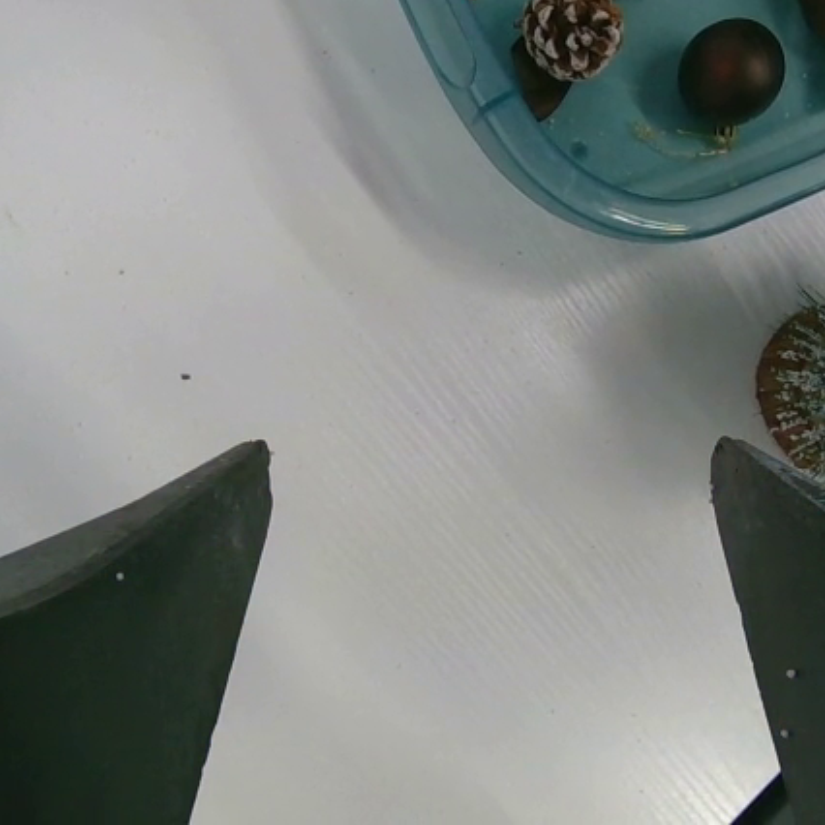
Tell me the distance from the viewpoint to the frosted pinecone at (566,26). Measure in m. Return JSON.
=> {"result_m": 0.325}
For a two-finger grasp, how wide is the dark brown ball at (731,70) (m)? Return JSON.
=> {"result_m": 0.047}
